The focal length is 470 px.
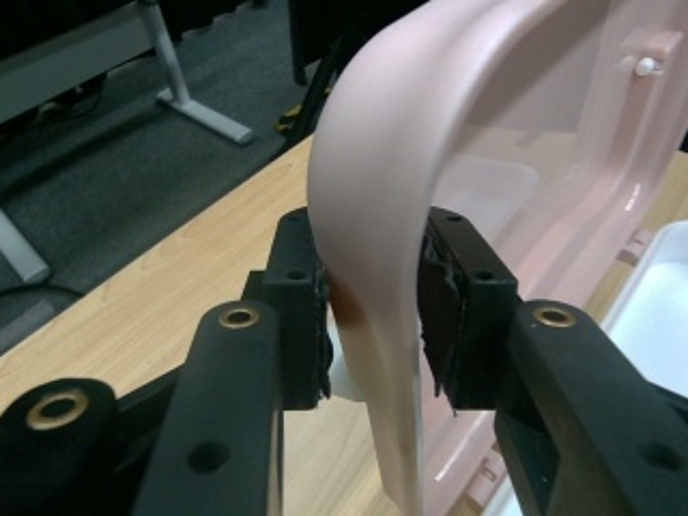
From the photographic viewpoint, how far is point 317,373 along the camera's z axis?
0.09 metres

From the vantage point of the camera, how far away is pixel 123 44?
5.187ft

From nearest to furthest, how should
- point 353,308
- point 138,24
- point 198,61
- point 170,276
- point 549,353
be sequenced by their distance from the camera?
point 549,353 → point 353,308 → point 170,276 → point 138,24 → point 198,61

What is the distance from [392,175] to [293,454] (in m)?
0.27

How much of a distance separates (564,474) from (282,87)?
77.71 inches

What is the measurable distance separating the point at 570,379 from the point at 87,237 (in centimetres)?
154.6

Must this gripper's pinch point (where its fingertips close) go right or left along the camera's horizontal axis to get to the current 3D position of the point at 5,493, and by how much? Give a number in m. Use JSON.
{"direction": "left", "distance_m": 0.040}

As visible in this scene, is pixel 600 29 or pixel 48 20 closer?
pixel 600 29

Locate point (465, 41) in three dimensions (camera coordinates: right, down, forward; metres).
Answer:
(0.019, -0.034, 0.074)

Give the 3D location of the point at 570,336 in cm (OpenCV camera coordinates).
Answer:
(3.6, 1.2, 7.3)

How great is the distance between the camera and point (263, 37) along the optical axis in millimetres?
2189

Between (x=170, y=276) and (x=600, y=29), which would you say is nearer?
(x=600, y=29)

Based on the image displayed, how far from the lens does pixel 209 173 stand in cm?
155.2

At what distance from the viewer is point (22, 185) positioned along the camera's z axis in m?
1.55

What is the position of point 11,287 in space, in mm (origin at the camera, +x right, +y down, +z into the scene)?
(-916, 80, 1269)

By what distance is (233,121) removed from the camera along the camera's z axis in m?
1.67

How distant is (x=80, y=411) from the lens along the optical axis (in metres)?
0.06

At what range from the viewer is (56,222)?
1.44m

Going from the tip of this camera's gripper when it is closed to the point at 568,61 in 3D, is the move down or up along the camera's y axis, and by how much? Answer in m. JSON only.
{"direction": "up", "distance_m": 0.071}

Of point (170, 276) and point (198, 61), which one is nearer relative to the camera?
point (170, 276)

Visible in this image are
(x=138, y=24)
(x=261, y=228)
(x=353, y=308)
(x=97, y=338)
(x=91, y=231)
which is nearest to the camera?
(x=353, y=308)

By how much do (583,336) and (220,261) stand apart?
1.228 ft

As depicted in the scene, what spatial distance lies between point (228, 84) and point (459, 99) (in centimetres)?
203.4

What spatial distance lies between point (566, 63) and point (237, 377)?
0.582 ft

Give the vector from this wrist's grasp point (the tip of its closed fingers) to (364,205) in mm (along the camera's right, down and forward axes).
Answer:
(0, -4, -28)

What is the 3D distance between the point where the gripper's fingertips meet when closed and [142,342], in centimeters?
31.2

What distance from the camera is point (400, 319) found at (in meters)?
0.08
